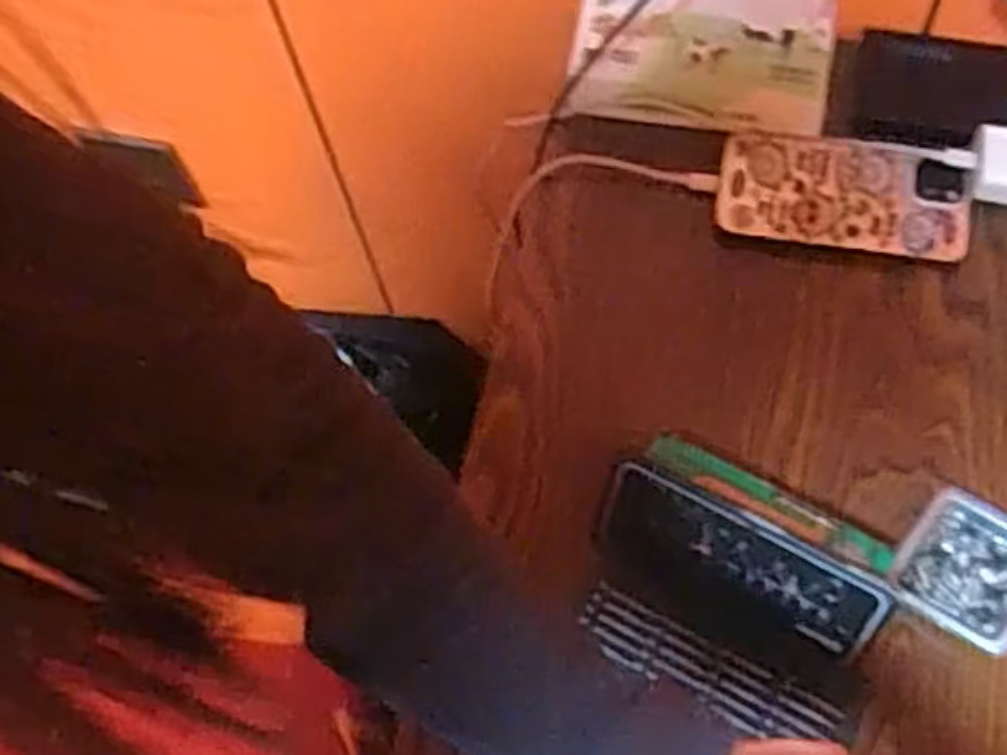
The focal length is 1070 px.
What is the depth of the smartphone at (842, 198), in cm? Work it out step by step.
Edges: (718, 178), (971, 212)
Actual span parallel to the image plane: about 14.4 cm
Span in pixels = sqrt((971 - 718)^2 + (212 - 178)^2) = 255 px
Depth = focal length * actual span / span in pixels = 1070 * 14.4 / 255 = 60.4 cm
